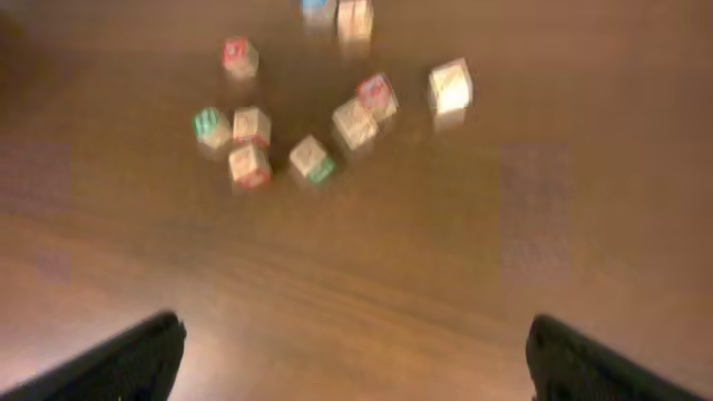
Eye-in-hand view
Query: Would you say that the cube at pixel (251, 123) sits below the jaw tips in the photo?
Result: No
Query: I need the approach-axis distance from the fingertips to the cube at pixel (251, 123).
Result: Roughly 12.5 inches
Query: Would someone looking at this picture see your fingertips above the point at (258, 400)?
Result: Yes
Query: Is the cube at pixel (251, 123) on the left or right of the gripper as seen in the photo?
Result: Left
